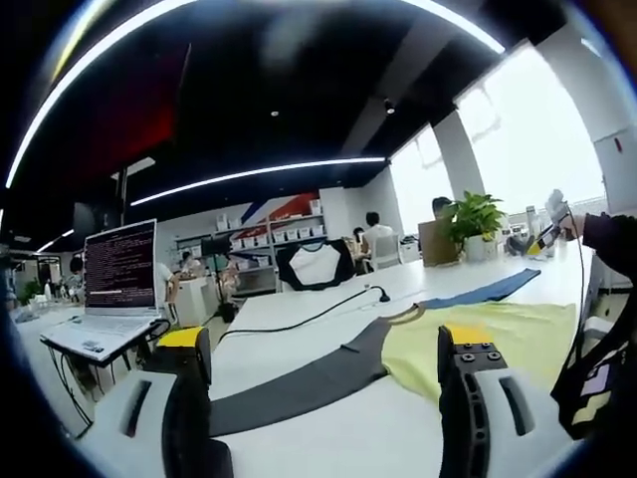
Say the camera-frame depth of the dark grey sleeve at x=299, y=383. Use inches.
11.2 inches
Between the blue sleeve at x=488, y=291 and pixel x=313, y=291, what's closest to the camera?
The blue sleeve at x=488, y=291
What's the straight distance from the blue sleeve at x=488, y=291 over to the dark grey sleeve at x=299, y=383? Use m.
0.553 metres
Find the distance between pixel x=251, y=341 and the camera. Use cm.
49.9 centimetres
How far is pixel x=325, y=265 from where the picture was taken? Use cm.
131.6 centimetres
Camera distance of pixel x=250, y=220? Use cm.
532.3 centimetres
